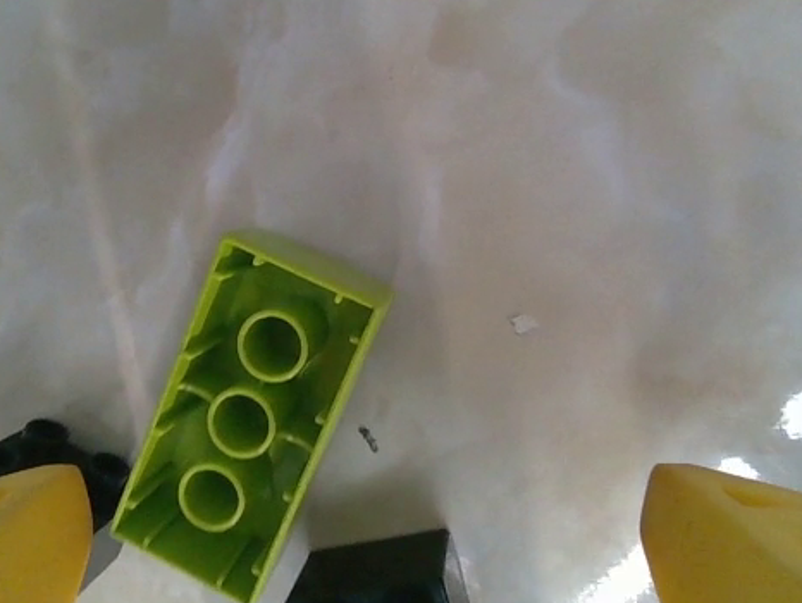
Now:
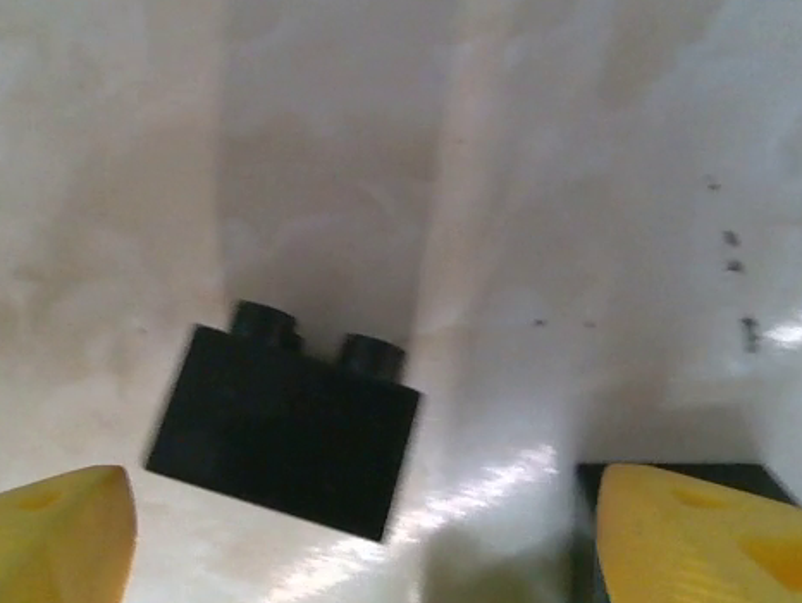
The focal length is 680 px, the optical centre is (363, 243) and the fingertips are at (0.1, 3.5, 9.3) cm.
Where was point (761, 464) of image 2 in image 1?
[444, 527]
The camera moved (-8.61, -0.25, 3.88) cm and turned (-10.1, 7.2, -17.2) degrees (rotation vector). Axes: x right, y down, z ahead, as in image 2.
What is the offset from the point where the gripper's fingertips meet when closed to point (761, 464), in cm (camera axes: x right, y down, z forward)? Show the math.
In image 1: (444, 527)
Lens distortion: small
With the camera's turn undone = (444, 527) rotated by (10.1, -7.2, 17.2) degrees = (292, 394)
Shift in x = 292 - 761 = -469 px
Pixels from centre = 292 - 363 = -71 px
Depth = (focal length * move right - pixels from centre * move ahead) / shift = (680 * (-8.61) - (-71) * 3.88) / (-469) = (-5854.8 - (-275.48)) / (-469) = -5579.32 / (-469) = 11.9 cm
Right of the camera = (x - centre x) * depth / focal length = (761 - 363) * 11.9 / 680 = 7.0 cm
Down from the camera = (y - centre y) * depth / focal length = (464 - 243) * 11.9 / 680 = 3.9 cm
Offset = (right, down, depth) - fingertips = (7.0, 3.9, 11.9) - (0.1, 3.5, 9.3) = (6.9, 0.4, 2.6) cm
If I closed now, would that point be between the fingertips? no
